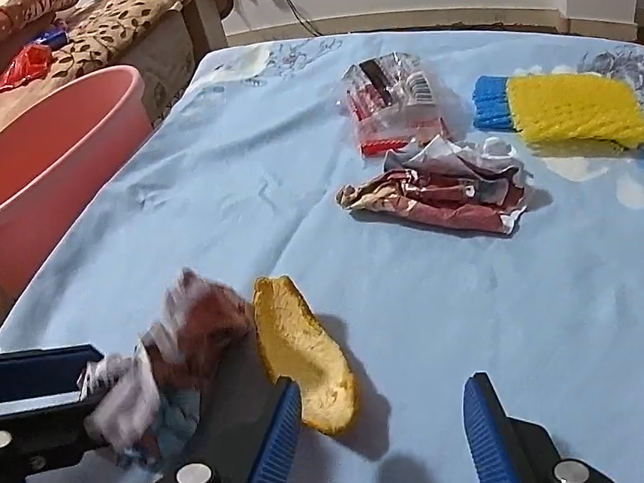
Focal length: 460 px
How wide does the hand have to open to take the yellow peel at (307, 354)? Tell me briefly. 2.8 cm or so.
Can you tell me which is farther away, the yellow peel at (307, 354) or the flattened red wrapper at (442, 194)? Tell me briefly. I think the flattened red wrapper.
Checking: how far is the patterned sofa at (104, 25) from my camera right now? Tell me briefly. The depth is 61.9 cm.
